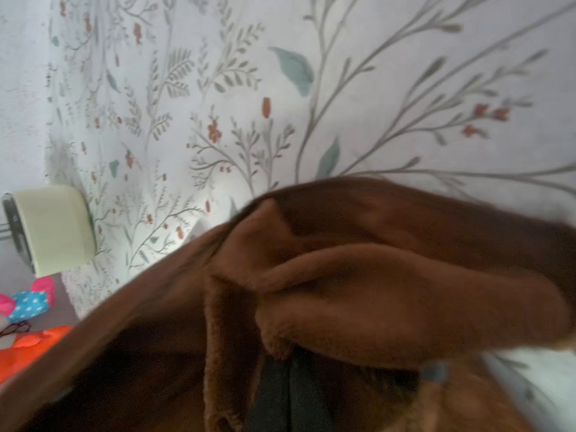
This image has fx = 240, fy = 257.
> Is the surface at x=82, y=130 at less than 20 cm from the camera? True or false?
false
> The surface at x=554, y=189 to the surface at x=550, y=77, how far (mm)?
roughly 30 mm
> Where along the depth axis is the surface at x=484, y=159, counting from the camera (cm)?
roughly 8.0 cm
